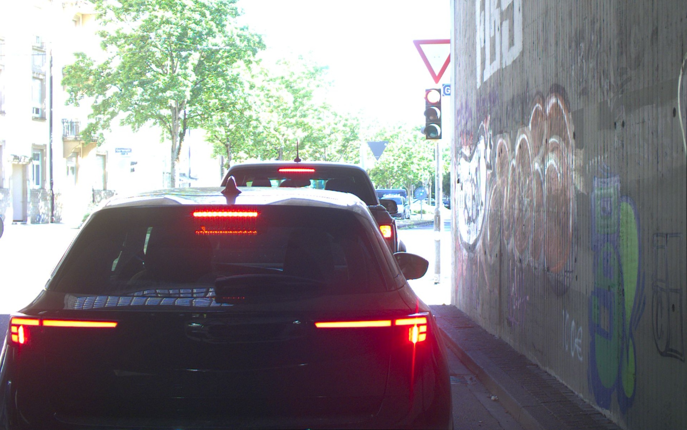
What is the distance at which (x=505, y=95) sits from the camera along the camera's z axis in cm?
1222

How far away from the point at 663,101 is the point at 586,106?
6.37 feet

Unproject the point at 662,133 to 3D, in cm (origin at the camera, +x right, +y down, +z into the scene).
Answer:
(175, -42, 668)

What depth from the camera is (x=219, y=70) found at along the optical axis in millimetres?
57090

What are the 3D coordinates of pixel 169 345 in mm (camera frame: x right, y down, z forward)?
(-594, 463, 4249)

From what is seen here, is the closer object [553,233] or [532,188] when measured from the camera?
[553,233]

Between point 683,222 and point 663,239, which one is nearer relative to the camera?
point 683,222

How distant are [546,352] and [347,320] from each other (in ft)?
19.6

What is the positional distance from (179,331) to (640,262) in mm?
3674

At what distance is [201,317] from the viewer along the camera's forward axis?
173 inches

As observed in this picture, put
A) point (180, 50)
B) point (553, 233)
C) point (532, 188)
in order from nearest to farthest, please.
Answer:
point (553, 233), point (532, 188), point (180, 50)

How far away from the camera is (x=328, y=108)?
255 feet

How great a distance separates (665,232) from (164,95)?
48.6m

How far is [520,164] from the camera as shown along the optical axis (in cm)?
1136

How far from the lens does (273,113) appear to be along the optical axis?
6230 cm

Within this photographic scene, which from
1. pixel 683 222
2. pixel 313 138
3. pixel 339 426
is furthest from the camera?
pixel 313 138

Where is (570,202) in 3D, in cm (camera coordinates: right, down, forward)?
(171, -6, 917)

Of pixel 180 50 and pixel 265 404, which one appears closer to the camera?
pixel 265 404

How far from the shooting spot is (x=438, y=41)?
1963 cm

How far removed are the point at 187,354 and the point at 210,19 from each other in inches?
2004

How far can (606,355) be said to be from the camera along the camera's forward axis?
796 centimetres

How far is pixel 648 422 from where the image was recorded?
22.4 ft

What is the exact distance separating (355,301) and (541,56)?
20.4 feet
